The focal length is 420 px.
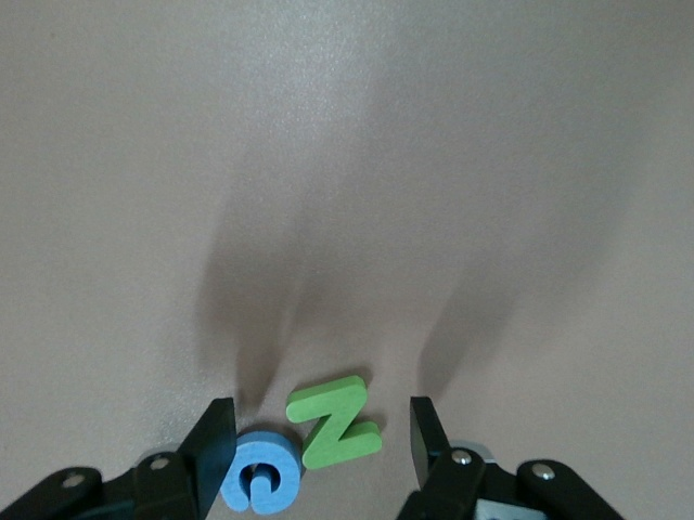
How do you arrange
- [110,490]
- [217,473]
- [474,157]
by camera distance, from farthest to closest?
[474,157], [217,473], [110,490]

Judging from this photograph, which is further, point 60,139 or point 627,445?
point 627,445

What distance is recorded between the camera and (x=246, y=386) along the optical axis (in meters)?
0.164

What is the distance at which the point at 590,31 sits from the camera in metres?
0.150

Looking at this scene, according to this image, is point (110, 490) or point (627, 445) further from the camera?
point (627, 445)

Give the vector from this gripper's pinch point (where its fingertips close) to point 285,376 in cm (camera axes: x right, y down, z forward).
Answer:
(-1.4, -1.5, 0.1)

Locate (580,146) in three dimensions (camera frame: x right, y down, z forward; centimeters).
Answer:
(8.6, -4.3, 15.6)

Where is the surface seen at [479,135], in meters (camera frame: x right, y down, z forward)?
(0.048, -0.046, 0.154)

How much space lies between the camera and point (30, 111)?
0.147 meters

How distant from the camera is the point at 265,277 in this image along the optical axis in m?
0.158

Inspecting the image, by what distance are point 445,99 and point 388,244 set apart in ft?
0.185

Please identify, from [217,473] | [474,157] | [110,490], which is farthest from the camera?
[474,157]

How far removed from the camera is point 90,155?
0.150 m

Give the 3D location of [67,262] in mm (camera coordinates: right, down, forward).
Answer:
(-105, 0, 155)

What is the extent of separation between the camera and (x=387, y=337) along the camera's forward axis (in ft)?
0.536

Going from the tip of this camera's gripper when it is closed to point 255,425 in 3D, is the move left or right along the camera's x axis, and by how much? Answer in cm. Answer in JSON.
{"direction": "left", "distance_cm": 2.7}

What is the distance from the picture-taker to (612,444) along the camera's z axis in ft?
0.567

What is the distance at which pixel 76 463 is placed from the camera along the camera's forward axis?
16.6cm

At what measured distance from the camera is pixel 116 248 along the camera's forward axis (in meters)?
0.155

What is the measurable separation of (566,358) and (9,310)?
21.6 cm

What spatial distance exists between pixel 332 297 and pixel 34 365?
0.387ft

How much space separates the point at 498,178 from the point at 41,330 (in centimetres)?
18.2

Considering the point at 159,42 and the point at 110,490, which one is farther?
the point at 159,42

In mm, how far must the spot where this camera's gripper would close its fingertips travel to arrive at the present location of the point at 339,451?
16

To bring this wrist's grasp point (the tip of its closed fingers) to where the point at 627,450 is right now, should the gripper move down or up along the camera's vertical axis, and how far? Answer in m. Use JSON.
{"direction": "down", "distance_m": 0.019}

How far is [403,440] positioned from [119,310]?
12.3cm

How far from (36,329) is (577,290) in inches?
8.22
